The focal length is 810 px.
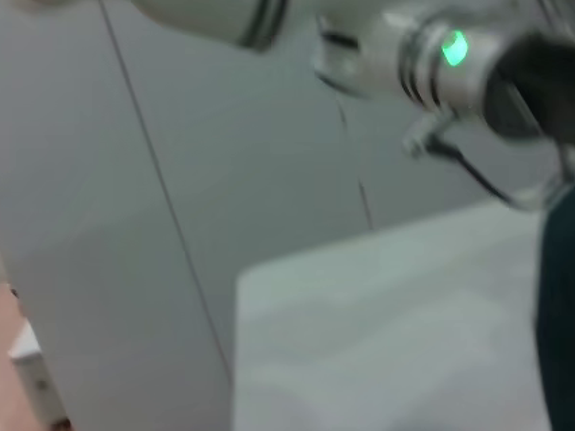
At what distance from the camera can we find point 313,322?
647mm

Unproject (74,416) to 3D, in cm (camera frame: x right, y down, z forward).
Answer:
(-48.7, 46.2, 187.0)

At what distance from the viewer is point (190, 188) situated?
162.8 centimetres

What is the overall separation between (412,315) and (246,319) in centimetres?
14.6

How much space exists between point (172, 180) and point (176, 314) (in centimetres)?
30.2

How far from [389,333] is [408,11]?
235 millimetres

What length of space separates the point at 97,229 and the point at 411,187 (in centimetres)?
64.2

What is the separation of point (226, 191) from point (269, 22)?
1127 millimetres

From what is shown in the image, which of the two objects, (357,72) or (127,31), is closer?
(357,72)

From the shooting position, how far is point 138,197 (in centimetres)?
164.6

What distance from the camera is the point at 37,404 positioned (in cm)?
227.5

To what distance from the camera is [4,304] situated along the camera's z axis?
3.496 meters

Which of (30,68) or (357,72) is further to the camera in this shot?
(30,68)

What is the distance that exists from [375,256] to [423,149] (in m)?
0.325

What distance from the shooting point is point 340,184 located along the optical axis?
1.596 meters

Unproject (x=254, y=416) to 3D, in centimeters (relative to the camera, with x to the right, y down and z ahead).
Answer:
(-2.1, 13.0, 52.7)

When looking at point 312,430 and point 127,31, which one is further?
point 127,31

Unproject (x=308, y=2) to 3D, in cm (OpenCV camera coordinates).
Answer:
(1.3, -13.2, 50.9)

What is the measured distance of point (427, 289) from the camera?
65.7cm

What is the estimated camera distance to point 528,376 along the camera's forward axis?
1.632ft

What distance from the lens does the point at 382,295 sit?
26.23 inches
